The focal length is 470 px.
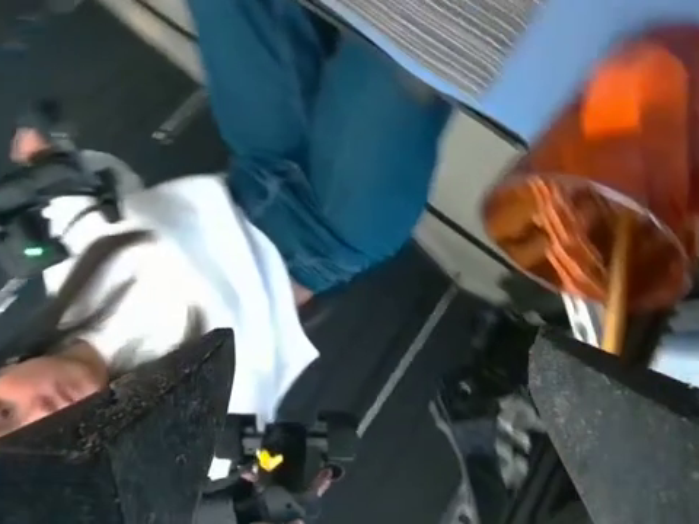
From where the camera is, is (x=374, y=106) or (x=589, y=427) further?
(x=374, y=106)

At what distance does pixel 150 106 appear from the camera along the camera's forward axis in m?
2.386

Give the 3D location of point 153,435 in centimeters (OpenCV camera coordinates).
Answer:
(-2.9, 2.5, 6.7)

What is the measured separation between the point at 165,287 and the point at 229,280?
0.096m

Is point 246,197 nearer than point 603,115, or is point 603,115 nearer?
point 603,115

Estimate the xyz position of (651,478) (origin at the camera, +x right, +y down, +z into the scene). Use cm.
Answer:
(4.5, 3.2, 7.0)

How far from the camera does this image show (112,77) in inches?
92.69

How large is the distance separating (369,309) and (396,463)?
2.637 feet

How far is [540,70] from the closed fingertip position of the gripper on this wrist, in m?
0.245

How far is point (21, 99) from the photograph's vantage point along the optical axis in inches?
87.31

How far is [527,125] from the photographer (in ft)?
1.066

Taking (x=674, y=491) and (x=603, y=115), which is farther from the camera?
(x=603, y=115)

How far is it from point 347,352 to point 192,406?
8.241 ft

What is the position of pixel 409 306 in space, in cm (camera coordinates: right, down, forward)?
(33.2, 24.8, 263.1)

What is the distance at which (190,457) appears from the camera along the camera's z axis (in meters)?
0.080

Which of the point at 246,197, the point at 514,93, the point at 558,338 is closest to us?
the point at 558,338

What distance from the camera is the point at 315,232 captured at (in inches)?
30.18

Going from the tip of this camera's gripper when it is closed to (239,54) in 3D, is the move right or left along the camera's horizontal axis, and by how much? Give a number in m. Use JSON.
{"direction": "left", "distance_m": 0.157}

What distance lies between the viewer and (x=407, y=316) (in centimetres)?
261.3

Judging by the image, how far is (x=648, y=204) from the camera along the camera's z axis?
0.167 meters

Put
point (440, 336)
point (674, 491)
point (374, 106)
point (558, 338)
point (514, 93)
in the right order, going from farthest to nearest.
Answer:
point (440, 336) > point (374, 106) > point (514, 93) > point (558, 338) > point (674, 491)

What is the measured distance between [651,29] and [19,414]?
2.313ft

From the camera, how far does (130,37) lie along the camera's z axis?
7.866ft

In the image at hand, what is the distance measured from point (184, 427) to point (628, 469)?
7.2 centimetres

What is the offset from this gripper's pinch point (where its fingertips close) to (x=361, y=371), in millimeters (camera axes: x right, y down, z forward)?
(57, 572, 2415)

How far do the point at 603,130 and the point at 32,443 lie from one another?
0.212 m

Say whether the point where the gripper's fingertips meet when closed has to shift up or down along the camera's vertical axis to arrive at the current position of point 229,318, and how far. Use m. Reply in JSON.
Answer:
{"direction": "down", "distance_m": 0.068}
